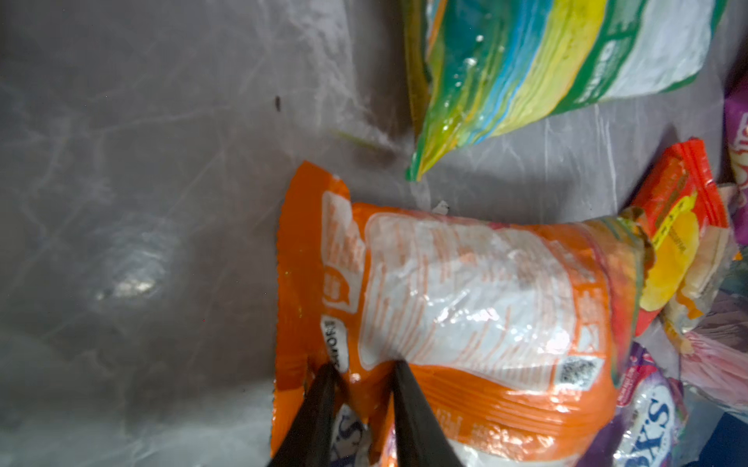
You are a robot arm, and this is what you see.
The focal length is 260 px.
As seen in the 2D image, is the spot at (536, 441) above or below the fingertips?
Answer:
below
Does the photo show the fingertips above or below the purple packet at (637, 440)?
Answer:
above
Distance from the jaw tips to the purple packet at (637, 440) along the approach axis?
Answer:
32 millimetres
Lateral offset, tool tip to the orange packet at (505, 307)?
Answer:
right by 44 millimetres
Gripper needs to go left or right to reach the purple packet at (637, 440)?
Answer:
right
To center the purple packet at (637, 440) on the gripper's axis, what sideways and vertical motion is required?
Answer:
right by 181 millimetres / down by 106 millimetres
